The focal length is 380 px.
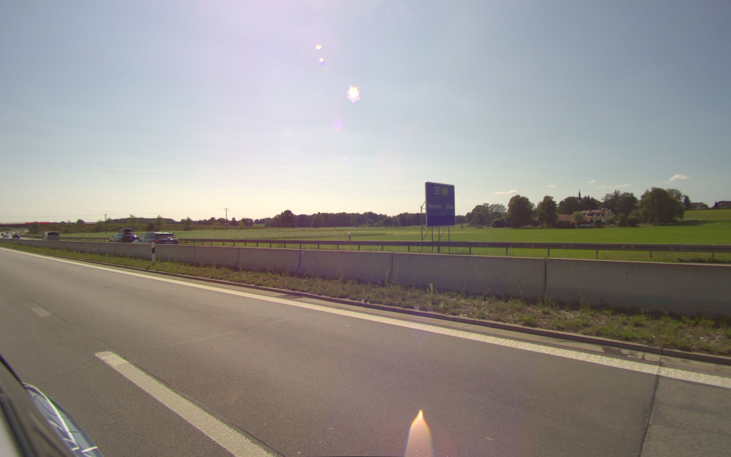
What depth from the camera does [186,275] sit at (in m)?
13.8

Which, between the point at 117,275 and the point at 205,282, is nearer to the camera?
the point at 205,282

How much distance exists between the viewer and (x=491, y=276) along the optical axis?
25.0 ft

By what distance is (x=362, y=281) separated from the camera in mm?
9527

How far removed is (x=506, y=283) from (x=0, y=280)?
16184 mm

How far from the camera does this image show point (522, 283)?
717cm

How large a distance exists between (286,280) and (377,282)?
10.1ft

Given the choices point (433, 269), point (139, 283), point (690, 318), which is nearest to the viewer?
point (690, 318)

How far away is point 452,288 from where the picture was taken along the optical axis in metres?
7.95

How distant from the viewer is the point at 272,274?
468 inches

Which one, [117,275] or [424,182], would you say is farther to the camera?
[424,182]

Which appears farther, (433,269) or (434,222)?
(434,222)

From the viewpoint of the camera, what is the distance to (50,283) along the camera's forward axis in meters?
12.2

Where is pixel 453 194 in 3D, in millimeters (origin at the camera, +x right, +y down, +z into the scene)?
(6312, -2155, 25690)

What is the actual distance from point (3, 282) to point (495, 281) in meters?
15.0

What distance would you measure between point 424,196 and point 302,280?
13806 millimetres

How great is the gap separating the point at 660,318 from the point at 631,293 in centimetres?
65

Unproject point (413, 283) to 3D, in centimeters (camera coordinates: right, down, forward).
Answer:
(123, 125, 866)

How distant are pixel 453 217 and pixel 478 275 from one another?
724 inches

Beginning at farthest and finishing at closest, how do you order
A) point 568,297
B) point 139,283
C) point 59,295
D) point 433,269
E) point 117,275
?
point 117,275 → point 139,283 → point 59,295 → point 433,269 → point 568,297

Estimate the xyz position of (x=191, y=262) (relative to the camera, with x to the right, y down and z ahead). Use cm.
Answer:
(-707, 142, 1594)

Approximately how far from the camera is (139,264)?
17.7 metres

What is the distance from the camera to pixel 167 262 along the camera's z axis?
16132 mm
